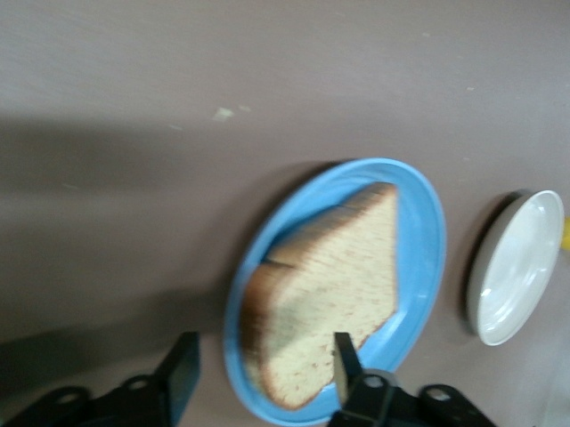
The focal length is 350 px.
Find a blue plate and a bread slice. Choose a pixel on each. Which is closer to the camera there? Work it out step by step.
Blue plate: pixel (386, 347), depth ~ 29.6 cm
Bread slice: pixel (325, 282), depth ~ 20.1 cm
Comparison: 20.1 < 29.6
Closer: bread slice
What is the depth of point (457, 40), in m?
0.264
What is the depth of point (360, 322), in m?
0.233
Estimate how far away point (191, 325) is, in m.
0.200
